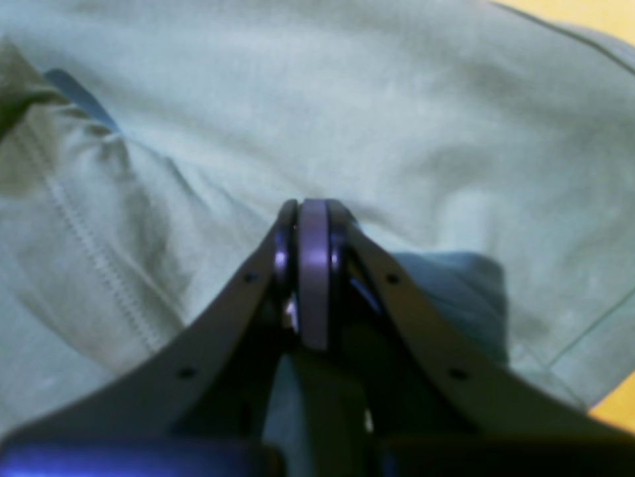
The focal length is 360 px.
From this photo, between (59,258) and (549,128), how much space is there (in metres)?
0.170

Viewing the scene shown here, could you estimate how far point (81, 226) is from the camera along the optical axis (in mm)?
116

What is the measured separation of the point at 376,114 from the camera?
130mm

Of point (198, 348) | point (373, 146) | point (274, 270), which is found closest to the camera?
point (198, 348)

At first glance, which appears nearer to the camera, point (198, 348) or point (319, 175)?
point (198, 348)

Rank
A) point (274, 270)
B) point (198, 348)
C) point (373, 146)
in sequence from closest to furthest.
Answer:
1. point (198, 348)
2. point (274, 270)
3. point (373, 146)

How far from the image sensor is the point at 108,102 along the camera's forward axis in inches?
5.23

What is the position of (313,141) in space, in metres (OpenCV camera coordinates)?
(-0.001, -0.033, 0.125)

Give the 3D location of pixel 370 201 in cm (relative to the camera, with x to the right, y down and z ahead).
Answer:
(1.8, -1.3, 12.2)

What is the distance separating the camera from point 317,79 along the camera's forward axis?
13.3cm

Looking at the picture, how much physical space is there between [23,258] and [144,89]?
70 mm

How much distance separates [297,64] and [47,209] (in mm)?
98

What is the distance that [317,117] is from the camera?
0.125 meters

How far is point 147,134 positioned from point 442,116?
0.347ft

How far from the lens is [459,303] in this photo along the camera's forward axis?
110 millimetres

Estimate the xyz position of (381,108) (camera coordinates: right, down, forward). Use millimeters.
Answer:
(23, -47, 131)

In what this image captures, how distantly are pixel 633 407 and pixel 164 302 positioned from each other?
0.159 metres

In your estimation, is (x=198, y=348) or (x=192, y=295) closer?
(x=198, y=348)

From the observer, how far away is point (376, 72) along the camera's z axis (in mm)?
131

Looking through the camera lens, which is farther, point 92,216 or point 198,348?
point 92,216

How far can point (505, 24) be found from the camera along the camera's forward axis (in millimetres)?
123

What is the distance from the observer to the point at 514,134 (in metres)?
0.127

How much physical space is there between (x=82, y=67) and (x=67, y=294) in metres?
0.084
